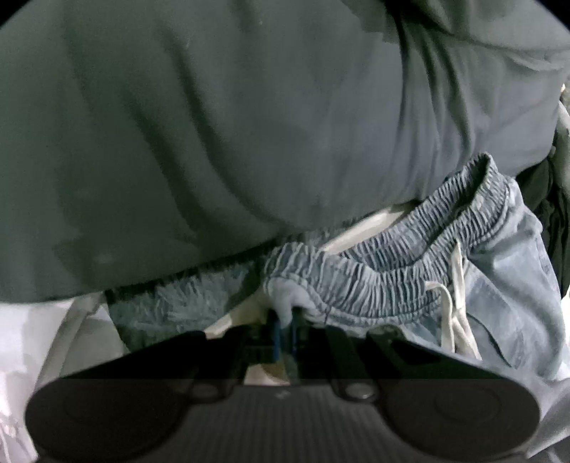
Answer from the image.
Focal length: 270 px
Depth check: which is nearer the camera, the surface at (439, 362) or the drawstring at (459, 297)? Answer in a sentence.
Between the surface at (439, 362) and the drawstring at (459, 297), the one more in the foreground is the surface at (439, 362).
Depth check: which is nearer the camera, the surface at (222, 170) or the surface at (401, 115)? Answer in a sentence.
Between the surface at (222, 170) and the surface at (401, 115), the one more in the foreground is the surface at (222, 170).
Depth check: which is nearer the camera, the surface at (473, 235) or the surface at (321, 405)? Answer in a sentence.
Between the surface at (473, 235) and the surface at (321, 405), the one more in the foreground is the surface at (321, 405).
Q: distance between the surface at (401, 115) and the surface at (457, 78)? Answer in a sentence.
The 3D distance between the surface at (401, 115) and the surface at (457, 78) comes to 2.6 in.
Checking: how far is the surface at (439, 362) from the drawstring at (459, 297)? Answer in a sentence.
The Euclidean distance from the surface at (439, 362) to the drawstring at (459, 297) measures 6.2 in.
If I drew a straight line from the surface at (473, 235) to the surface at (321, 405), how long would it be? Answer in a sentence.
The surface at (473, 235) and the surface at (321, 405) sit about 9.2 in from each other.
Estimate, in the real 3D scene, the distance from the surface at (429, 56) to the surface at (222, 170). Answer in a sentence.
A string stretched from the surface at (429, 56) to the surface at (222, 170) would measure 5.8 in.
